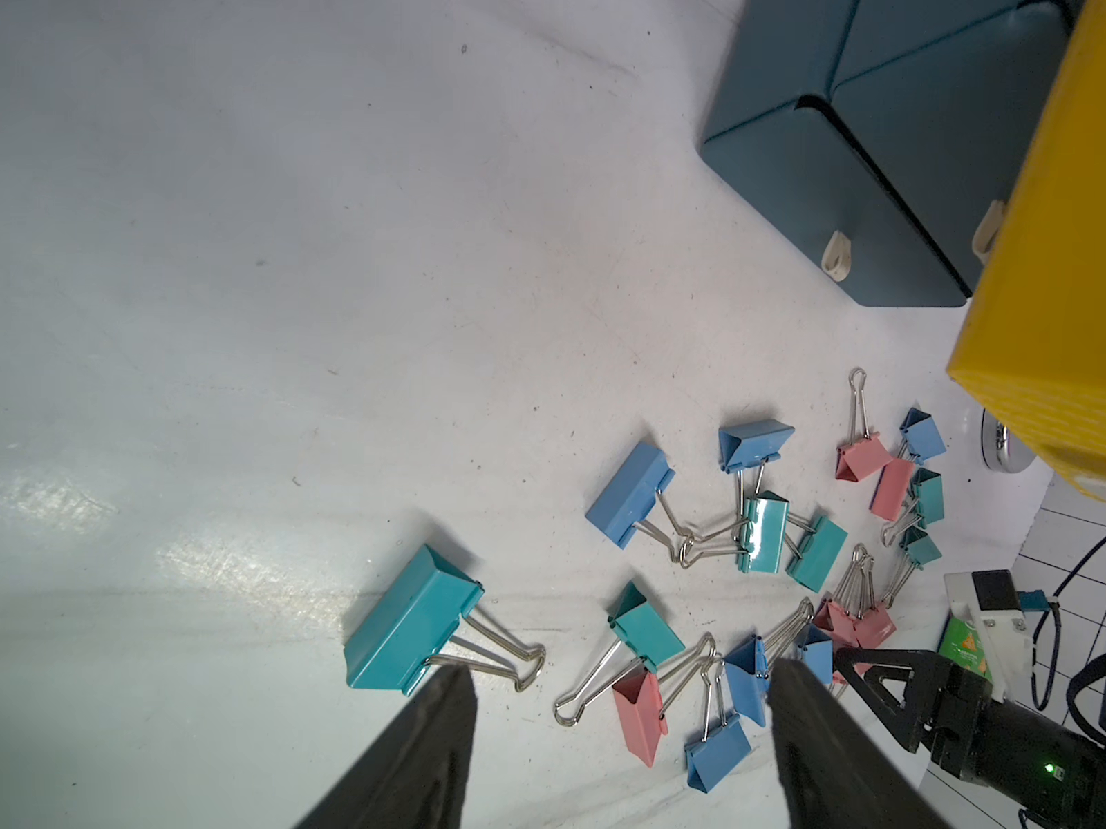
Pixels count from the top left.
If I'm facing the camera, should I look to my left or right of the pink binder clip at (864, 456) to find the blue clip at (624, 502)? Return JSON.
Answer:
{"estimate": "right"}
If the arms must not cross, with one working from the image's left and the other from its right, which object goes to the left arm, the pink binder clip at (864, 456) or the teal clip at (638, 626)? Return JSON.
Answer:
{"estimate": "the teal clip"}
If a sonar at the camera pinged, whose echo would come back first, the pink binder clip at (864, 456) or the blue clip at (624, 502)? Return JSON.
Answer:
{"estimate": "the blue clip"}
